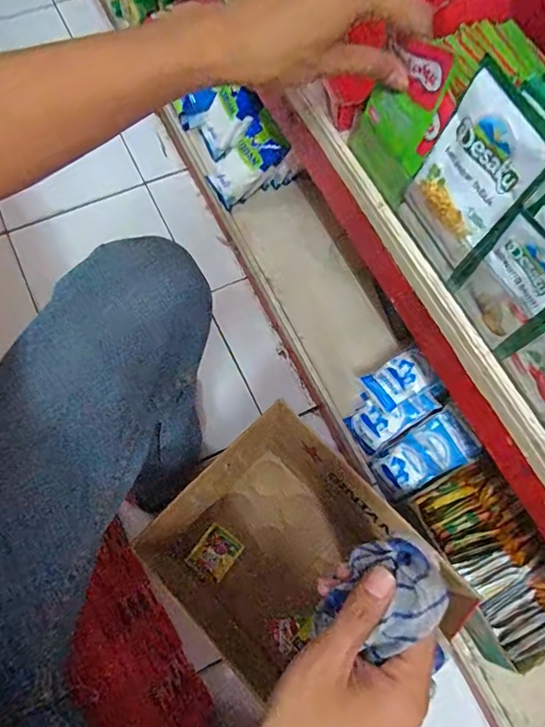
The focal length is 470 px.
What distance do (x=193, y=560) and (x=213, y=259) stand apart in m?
0.580

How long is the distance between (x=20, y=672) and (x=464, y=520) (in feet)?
1.823

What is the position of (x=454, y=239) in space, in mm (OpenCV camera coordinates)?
(138, -93, 367)

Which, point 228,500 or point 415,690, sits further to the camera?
point 228,500

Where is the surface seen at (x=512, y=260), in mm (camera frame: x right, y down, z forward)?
(161, -68, 324)

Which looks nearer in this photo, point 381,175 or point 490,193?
point 490,193

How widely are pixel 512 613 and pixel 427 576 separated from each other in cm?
47.2

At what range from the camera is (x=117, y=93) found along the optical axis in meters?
0.306

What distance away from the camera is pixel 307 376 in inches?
33.68

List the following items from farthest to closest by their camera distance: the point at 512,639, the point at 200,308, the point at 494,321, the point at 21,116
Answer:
the point at 512,639, the point at 200,308, the point at 494,321, the point at 21,116

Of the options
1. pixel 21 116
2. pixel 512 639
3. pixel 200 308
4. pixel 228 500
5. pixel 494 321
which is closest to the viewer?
pixel 21 116

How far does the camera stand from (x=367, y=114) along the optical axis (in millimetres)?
408

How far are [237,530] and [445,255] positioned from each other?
1.836 feet

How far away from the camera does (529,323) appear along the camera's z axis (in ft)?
1.088

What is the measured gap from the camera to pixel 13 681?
33.9 centimetres

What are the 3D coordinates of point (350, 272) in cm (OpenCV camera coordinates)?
(14.9, -17.3, 91.8)

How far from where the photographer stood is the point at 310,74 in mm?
339

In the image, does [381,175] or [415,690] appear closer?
[415,690]

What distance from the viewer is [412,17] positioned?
1.037ft

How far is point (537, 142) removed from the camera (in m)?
0.292

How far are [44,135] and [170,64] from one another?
91 millimetres

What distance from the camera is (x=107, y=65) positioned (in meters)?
0.296

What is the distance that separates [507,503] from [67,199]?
0.984 metres
